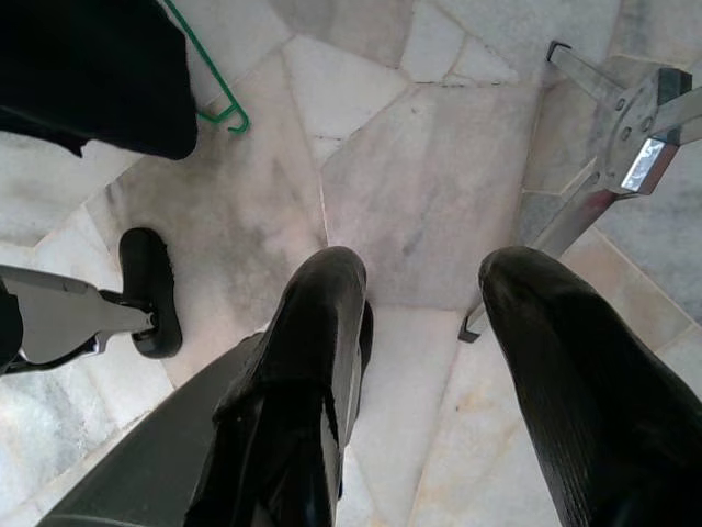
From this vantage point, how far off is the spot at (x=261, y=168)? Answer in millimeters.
645mm
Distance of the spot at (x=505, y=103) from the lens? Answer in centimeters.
61.2cm
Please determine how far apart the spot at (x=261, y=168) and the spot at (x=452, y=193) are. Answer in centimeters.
27.7cm
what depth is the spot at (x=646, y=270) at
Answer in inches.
24.0in
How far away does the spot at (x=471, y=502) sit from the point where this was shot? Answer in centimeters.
65.3cm
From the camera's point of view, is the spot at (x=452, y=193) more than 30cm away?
Yes
